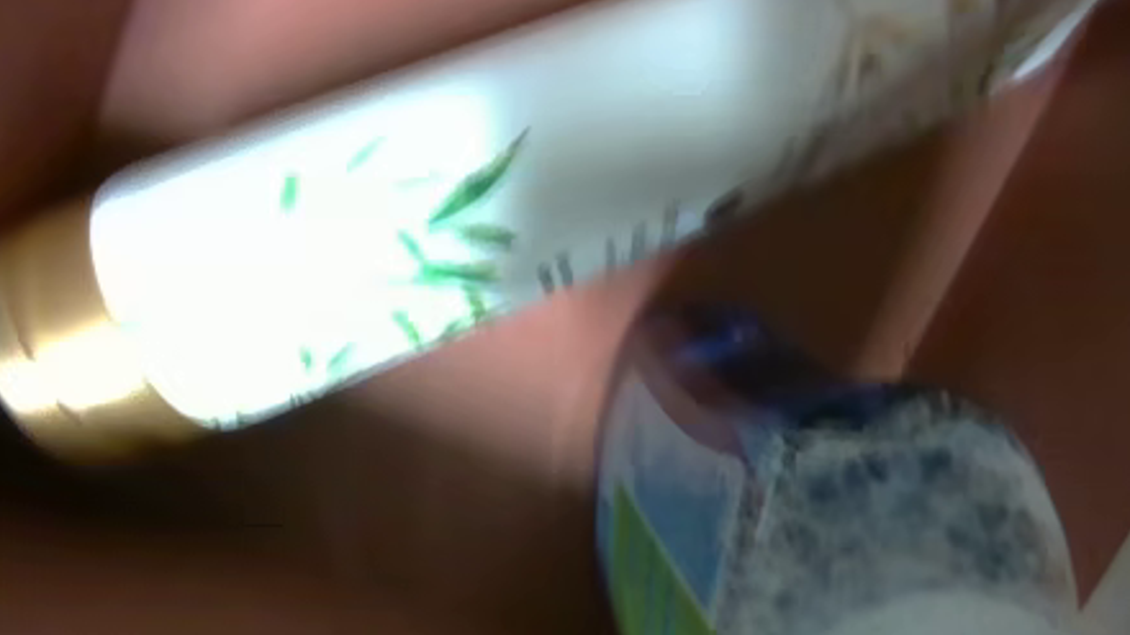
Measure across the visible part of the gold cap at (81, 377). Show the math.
Actual size ≈ 4.2 cm
Edges: (8, 236), (123, 457)
Size in the image = √((123 - 8)² + (457 - 236)²) = 249 px
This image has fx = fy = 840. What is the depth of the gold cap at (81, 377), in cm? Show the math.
Distance = focal length · actual size / size in the image = 840 · 4.2 / 249 = 14.2 cm
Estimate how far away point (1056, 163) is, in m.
0.179
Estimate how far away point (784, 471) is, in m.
0.104
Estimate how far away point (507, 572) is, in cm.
20.4
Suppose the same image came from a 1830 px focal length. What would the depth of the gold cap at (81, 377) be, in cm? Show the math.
Distance = focal length · actual size / size in the image = 1830 · 4.2 / 249 = 30.9 cm
